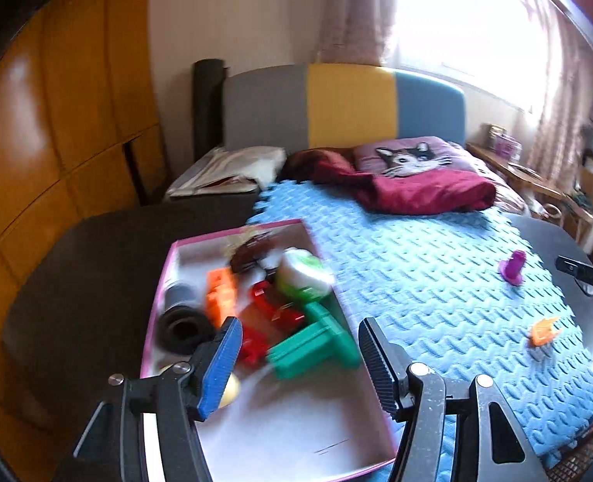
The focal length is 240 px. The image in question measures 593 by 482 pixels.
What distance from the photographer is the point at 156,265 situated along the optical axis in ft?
1.092

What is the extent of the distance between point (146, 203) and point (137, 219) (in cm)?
74.1

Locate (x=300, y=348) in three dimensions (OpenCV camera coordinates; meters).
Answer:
(0.003, 0.082, 0.168)

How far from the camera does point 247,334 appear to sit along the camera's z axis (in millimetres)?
200

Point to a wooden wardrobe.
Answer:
(61,123)

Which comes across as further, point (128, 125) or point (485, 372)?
point (128, 125)

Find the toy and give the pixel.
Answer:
[514,266]

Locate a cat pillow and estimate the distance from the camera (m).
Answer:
[410, 156], 0.735 m

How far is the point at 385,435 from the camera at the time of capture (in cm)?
12.8

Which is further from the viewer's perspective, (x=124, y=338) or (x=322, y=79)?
(x=322, y=79)

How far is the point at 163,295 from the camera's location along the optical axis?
0.230m

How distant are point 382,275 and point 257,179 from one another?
426 millimetres

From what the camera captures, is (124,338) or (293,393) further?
(124,338)

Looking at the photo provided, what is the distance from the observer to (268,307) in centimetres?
21.9

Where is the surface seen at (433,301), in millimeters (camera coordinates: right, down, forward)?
(160, 67, 237)

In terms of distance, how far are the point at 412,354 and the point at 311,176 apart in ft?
1.405

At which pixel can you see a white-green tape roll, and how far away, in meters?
[303, 274], 0.210 meters

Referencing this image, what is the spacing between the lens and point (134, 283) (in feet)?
0.997

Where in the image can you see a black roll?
(181, 317)

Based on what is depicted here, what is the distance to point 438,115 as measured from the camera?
2.664 ft

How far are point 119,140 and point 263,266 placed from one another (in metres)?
1.103

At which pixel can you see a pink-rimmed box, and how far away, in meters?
(263, 445), 0.130 meters

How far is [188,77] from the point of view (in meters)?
0.993
